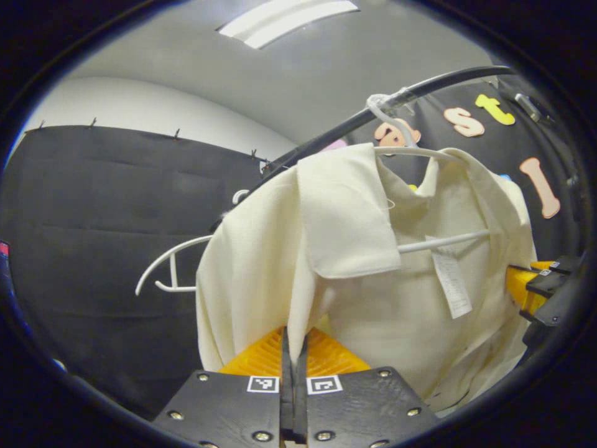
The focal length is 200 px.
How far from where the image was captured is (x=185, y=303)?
656 millimetres

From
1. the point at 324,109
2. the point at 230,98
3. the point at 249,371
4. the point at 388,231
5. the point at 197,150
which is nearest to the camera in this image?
the point at 249,371

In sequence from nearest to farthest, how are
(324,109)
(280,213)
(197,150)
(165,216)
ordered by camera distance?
(280,213)
(165,216)
(197,150)
(324,109)

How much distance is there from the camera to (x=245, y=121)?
2143mm

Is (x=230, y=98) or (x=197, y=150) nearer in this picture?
(x=197, y=150)

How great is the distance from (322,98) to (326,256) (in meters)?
2.656

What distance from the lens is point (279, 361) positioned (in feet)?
0.275

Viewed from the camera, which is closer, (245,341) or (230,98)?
(245,341)

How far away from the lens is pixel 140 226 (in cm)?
64.4

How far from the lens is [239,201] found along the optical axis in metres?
0.370

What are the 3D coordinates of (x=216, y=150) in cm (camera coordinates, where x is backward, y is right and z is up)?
(-116.6, -54.3, 56.5)

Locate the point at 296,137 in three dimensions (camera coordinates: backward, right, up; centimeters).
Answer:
(-279.9, -2.3, 150.8)

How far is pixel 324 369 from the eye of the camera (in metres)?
0.076

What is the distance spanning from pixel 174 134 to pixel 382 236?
1.401 metres

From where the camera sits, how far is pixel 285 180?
5.36 inches

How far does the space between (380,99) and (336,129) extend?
7.6cm

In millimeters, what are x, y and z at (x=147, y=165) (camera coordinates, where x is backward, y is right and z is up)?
(-752, -766, 342)

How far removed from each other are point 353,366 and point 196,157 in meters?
1.265

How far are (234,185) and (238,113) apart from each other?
1699mm

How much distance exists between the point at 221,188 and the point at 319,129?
220.3 cm

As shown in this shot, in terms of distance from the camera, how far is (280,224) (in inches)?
5.08

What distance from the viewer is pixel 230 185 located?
3.697ft
